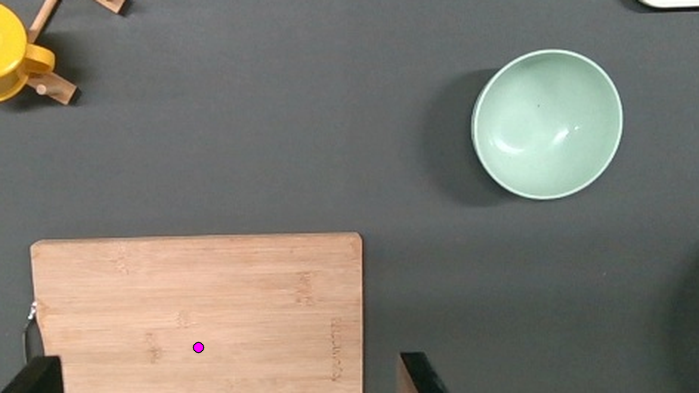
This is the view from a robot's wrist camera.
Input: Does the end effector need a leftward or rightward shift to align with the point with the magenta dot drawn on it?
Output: left
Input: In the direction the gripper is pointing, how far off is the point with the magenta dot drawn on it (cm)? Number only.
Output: 41.0
